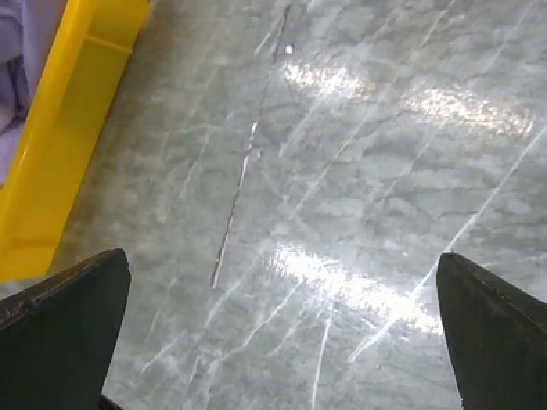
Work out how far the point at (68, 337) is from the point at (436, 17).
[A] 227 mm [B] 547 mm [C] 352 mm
[A]

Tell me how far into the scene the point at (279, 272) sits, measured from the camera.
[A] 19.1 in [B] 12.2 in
[B]

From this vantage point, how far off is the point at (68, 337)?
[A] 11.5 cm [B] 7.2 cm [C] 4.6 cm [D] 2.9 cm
[A]

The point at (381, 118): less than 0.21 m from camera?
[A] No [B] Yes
[A]

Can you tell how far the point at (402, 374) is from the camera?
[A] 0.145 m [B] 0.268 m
[B]

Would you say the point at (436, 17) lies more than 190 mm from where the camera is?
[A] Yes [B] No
[A]

